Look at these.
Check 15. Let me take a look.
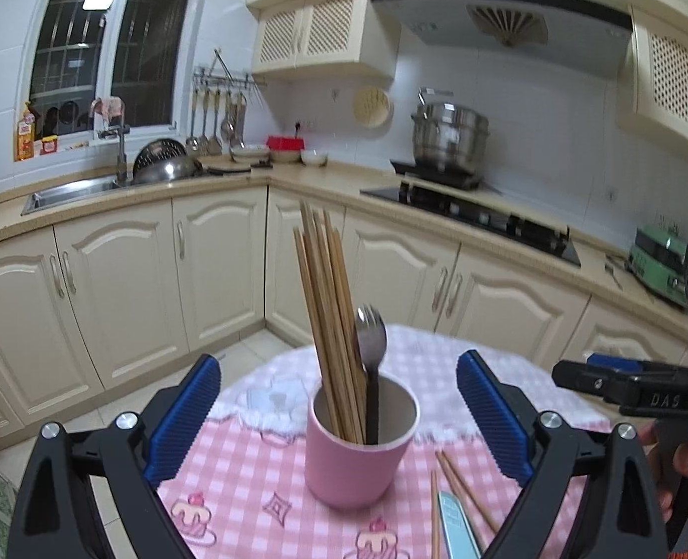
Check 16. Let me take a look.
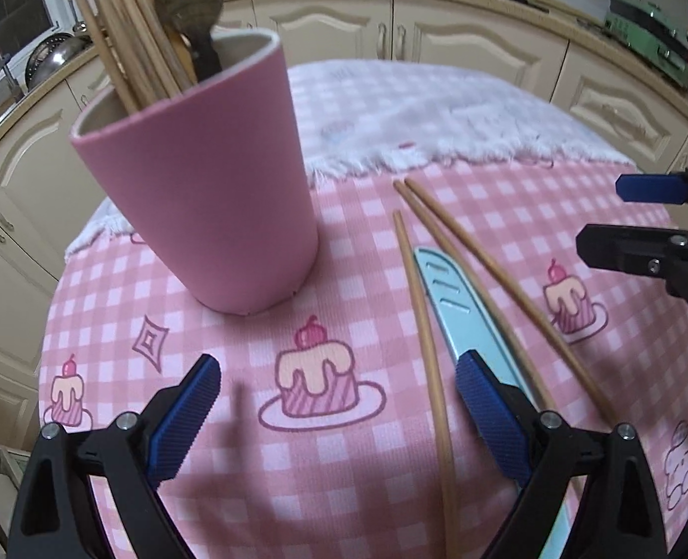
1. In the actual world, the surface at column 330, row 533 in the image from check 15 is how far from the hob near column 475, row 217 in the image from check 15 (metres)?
0.891 meters
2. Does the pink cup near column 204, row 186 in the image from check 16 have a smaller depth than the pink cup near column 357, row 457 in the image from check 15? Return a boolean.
true
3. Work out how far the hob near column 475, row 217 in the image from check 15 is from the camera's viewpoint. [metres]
0.872 meters
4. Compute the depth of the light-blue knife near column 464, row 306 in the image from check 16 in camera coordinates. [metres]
0.142 meters
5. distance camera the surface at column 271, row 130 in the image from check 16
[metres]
0.086 meters
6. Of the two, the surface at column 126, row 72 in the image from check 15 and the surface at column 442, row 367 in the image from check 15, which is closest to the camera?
the surface at column 442, row 367 in the image from check 15
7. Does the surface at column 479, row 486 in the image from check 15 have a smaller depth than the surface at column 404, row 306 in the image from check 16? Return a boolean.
false
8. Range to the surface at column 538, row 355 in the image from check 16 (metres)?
0.130 meters
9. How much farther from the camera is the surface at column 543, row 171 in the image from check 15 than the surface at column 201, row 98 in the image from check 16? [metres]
0.993 meters
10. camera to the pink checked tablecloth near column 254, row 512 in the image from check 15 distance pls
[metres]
0.201 meters
